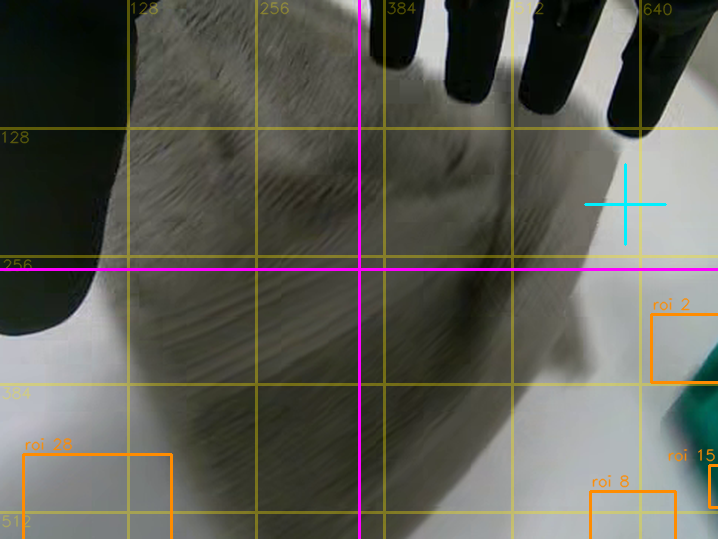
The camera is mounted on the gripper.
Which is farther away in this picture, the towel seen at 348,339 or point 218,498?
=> the towel seen at 348,339
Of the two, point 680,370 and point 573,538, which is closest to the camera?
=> point 573,538
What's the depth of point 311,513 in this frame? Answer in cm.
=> 17.1 centimetres
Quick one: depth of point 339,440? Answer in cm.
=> 18.7 centimetres
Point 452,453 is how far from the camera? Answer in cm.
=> 19.8 centimetres
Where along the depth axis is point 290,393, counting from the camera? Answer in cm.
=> 19.2 centimetres
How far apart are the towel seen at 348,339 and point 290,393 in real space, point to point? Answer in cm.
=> 2.7 centimetres
